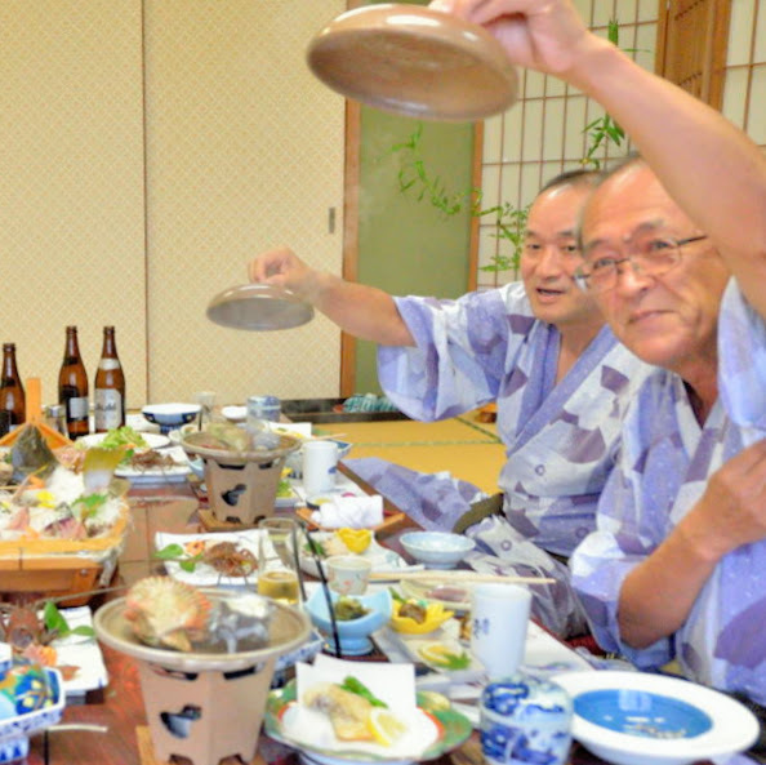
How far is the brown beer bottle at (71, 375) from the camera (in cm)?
298.6
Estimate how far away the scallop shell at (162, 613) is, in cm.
97.6
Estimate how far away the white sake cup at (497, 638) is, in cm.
121.4
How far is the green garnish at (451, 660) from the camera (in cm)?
123.2
